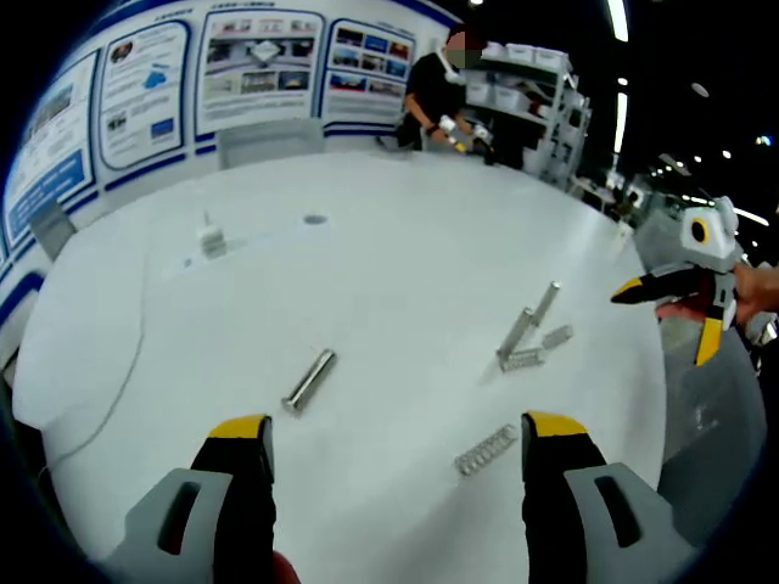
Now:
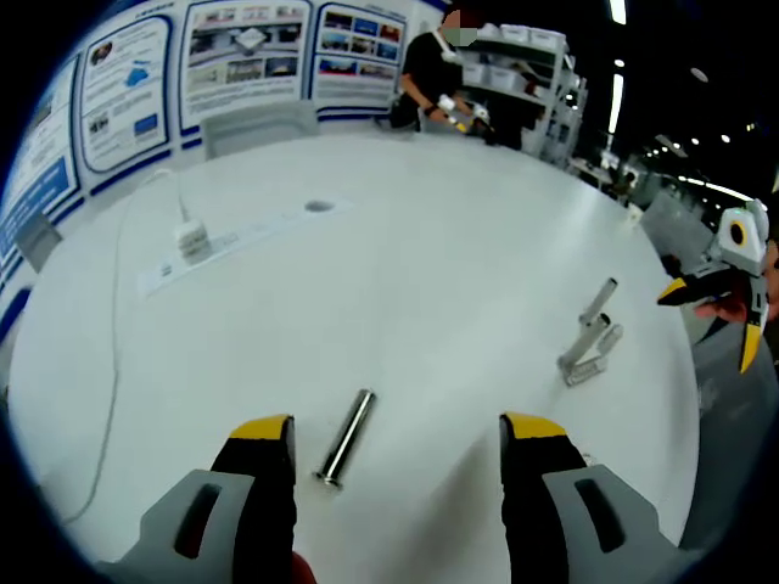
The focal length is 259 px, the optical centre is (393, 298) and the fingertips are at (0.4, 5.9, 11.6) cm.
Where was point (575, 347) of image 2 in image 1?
[509, 336]
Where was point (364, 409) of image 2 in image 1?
[326, 362]
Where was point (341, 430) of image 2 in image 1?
[306, 373]
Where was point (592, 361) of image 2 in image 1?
[532, 352]
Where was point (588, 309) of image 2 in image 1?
[538, 308]
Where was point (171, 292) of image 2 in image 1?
[189, 283]
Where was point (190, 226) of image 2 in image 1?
[211, 229]
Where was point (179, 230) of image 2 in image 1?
[201, 231]
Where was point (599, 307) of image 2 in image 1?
[547, 306]
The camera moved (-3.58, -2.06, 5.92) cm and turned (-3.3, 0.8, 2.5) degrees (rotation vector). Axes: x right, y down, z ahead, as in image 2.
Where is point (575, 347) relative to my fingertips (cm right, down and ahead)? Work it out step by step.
Match in image 1: (509, 336)
Lens distortion: too large to triangulate
Depth ≈ 16.1 cm
Right of the camera ≈ 14.0 cm
Down from the camera ≈ 3.8 cm
Offset = (right, down, depth) - fingertips = (14.0, 3.8, 16.1) - (0.4, 5.9, 11.6) = (13.6, -2.1, 4.5) cm
Would closing now pinch that exact spot? no
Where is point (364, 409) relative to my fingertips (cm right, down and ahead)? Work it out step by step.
Match in image 1: (326, 362)
Lens distortion: small
With the camera's turn undone = (326, 362) rotated by (3.3, -0.8, -2.5) degrees = (326, 349)
Disparity in y = 349 - 409 = -60 px
Pixels from centre = 349 - 298 = 51 px
Depth = (focal length × move down - pixels from centre × move ahead) / disparity = (259 × (-2.06) - 51 × 5.92) / (-60) = (-533.54 - 301.92) / (-60) = -835.46 / (-60) = 13.9 cm
Right of the camera ≈ -1.7 cm
Down from the camera ≈ 6.4 cm
Offset = (right, down, depth) - fingertips = (-1.7, 6.4, 13.9) - (0.4, 5.9, 11.6) = (-2.1, 0.5, 2.3) cm
Would closing now pinch that exact spot? no
